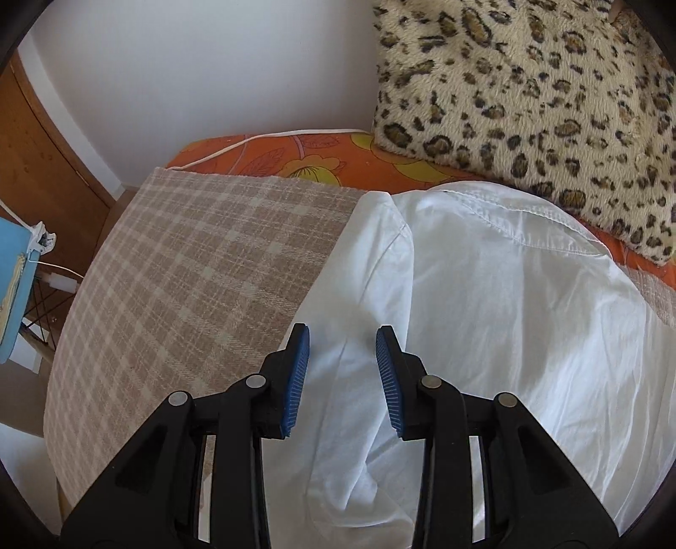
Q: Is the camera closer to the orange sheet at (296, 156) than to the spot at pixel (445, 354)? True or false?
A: False.
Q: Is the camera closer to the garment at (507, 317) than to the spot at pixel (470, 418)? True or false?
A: False.
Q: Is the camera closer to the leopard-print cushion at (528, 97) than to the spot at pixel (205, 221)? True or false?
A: True.
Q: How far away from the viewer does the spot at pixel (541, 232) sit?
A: Roughly 0.136 m.
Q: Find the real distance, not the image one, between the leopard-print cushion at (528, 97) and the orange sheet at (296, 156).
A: Roughly 0.229 m.
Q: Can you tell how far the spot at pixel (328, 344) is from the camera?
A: Roughly 0.123 m.
